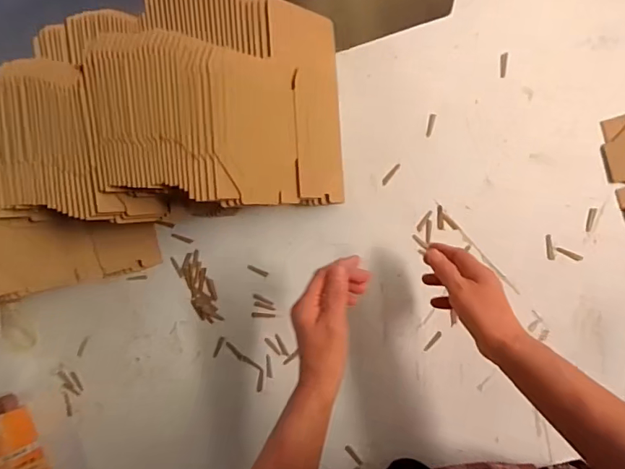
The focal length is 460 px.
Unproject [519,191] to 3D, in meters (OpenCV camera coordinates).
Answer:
(0.276, -0.057, 0.602)

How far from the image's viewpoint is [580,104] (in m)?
0.593

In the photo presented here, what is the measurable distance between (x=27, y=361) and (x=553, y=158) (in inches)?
31.93

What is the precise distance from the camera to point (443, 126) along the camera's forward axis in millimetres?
616

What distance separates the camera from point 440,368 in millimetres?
614

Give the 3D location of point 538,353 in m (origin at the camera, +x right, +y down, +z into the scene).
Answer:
(0.211, 0.111, 0.417)

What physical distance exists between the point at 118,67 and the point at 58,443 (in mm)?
559

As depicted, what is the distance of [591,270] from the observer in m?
0.583

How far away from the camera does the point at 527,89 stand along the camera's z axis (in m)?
0.600

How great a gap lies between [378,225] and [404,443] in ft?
0.989

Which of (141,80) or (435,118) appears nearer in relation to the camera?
(141,80)

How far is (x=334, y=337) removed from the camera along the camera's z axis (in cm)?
46.0

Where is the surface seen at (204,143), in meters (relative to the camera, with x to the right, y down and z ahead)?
(-0.115, -0.097, 0.500)

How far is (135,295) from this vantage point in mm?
689

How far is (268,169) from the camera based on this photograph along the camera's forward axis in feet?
1.780

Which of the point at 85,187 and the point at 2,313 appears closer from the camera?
the point at 85,187

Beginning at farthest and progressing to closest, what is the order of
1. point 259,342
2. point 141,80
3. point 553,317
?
point 259,342, point 553,317, point 141,80

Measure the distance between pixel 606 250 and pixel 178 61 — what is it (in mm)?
568

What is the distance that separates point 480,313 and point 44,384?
644 millimetres

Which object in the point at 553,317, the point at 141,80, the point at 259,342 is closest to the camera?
the point at 141,80

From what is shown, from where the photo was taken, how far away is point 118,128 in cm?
50.3

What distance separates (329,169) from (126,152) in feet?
0.807
